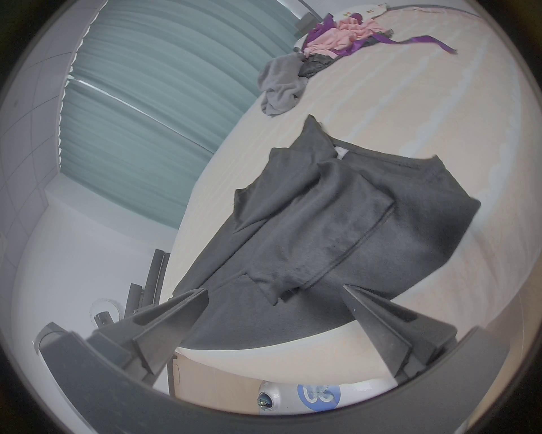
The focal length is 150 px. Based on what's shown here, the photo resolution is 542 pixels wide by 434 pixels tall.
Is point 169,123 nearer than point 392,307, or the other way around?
point 392,307

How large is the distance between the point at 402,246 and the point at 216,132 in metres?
1.824

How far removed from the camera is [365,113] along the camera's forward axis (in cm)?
14.3

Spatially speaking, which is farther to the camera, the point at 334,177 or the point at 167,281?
the point at 167,281

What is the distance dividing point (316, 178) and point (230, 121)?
5.478 feet

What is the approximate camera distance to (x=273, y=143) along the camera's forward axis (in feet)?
0.997

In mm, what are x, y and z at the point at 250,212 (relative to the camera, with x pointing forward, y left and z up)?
(234, 33, 8)

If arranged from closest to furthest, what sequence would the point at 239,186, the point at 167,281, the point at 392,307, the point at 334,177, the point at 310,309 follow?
1. the point at 392,307
2. the point at 310,309
3. the point at 334,177
4. the point at 239,186
5. the point at 167,281

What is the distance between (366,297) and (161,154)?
86.16 inches

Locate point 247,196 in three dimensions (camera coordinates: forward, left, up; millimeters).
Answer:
(258, 42, 36)

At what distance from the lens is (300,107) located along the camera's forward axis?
28.7 cm

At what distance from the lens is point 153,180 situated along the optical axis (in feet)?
5.641

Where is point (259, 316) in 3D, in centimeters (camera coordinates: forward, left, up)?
(13.3, 1.2, -10.2)

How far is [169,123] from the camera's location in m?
1.268

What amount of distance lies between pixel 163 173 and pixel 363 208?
229.1cm

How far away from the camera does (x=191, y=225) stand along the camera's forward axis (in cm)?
68.3

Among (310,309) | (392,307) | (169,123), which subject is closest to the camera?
(392,307)

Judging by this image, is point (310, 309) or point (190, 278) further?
point (190, 278)

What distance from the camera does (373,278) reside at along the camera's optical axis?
0.257ft

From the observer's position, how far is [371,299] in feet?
0.207

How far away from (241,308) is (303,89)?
0.509 meters

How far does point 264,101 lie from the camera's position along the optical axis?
435 millimetres

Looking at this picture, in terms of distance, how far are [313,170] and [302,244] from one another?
0.084 m
